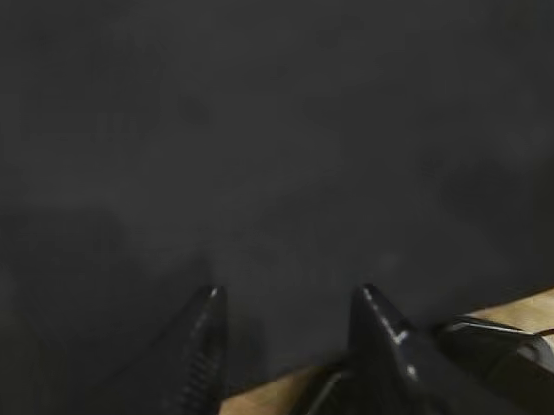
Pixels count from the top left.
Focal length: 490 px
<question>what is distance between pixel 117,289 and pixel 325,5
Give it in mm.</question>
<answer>214 millimeters</answer>
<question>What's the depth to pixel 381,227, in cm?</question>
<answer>27.8 centimeters</answer>
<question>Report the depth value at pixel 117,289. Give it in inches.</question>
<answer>10.2 inches</answer>
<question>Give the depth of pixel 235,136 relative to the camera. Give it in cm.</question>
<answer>28.3 centimeters</answer>
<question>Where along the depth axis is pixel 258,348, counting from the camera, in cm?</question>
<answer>25.8 centimeters</answer>
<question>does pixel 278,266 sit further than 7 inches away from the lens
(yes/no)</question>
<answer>yes</answer>
